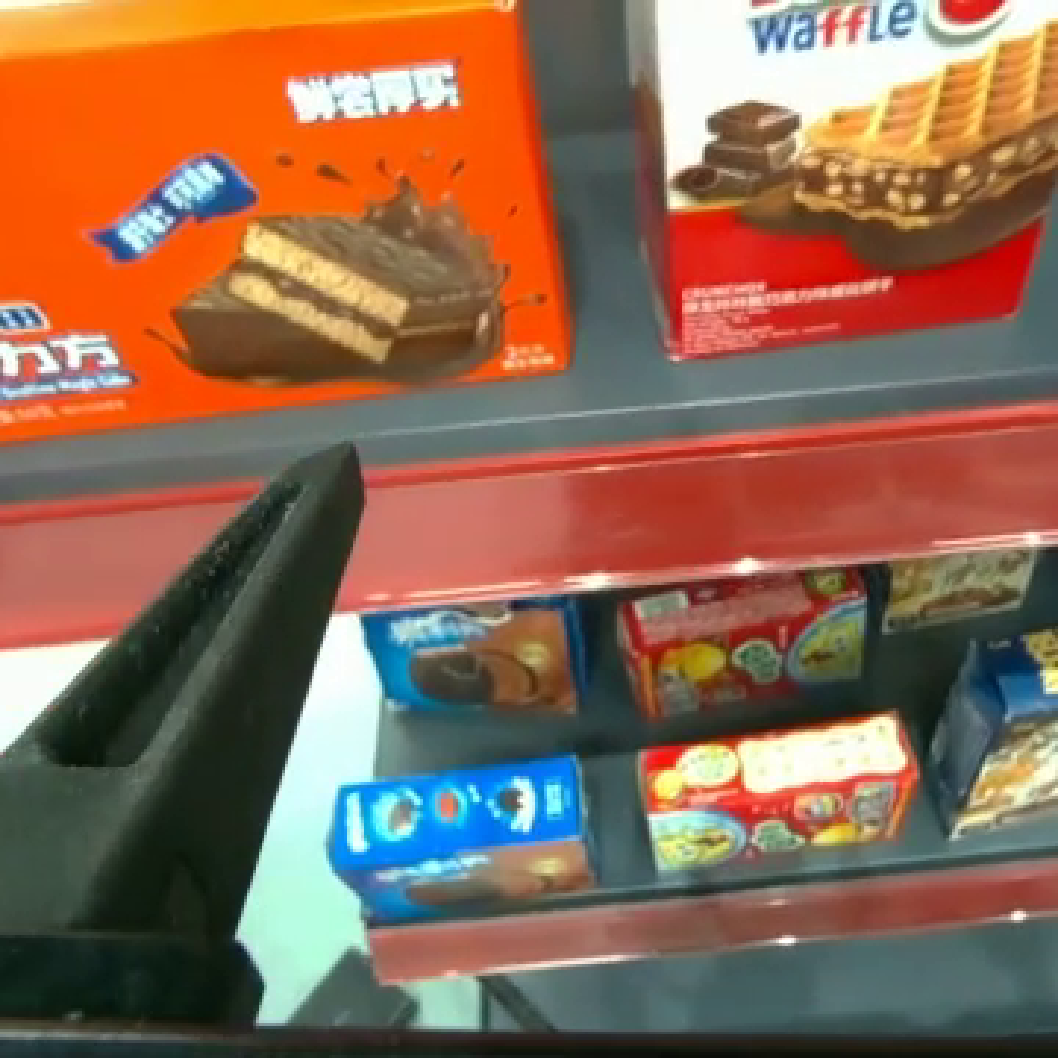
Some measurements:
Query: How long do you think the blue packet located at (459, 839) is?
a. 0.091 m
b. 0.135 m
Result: b. 0.135 m
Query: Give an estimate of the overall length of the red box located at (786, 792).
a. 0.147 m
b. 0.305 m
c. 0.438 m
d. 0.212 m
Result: a. 0.147 m
